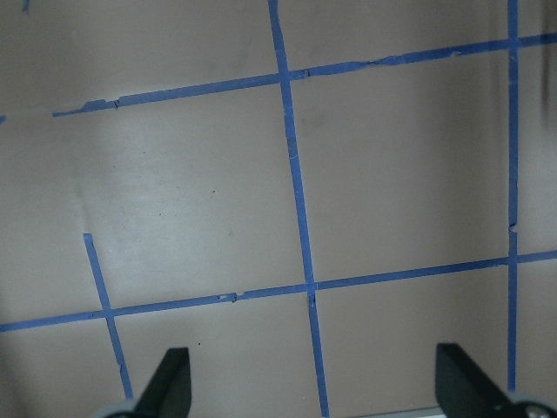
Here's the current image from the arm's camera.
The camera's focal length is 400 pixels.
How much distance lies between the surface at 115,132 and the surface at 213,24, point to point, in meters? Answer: My estimate is 0.154 meters.
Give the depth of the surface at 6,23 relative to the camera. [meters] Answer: Approximately 0.408 meters.
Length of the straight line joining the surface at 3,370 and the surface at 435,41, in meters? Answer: Best guess: 0.641 meters.
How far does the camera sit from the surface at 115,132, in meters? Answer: Maybe 0.436 meters.
